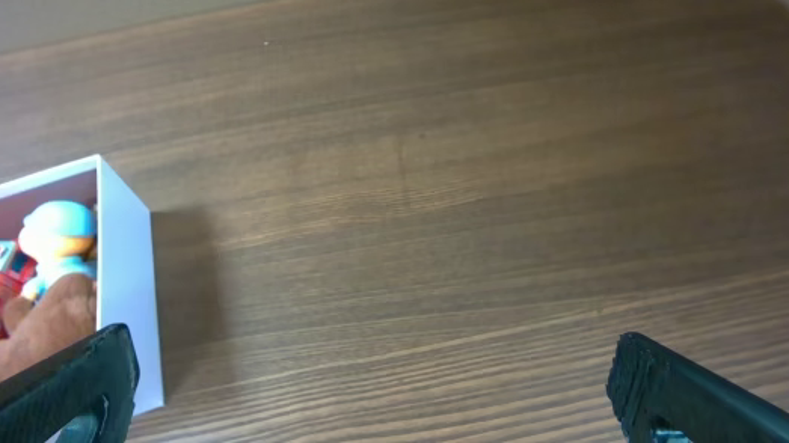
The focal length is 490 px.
Query: What's the range from the camera to the blue hat seen at x=62, y=217?
Result: 15 in
Query: Determine if the end effector, advanced 20 in along its pointing direction, would still be short of the brown plush seen at x=49, y=324.
Result: no
Query: Is the brown plush seen at x=49, y=324 further left than the gripper is?
Result: yes
Query: Does the end effector need a leftward or rightward shift to align with the blue hat seen at x=62, y=217?
Result: left
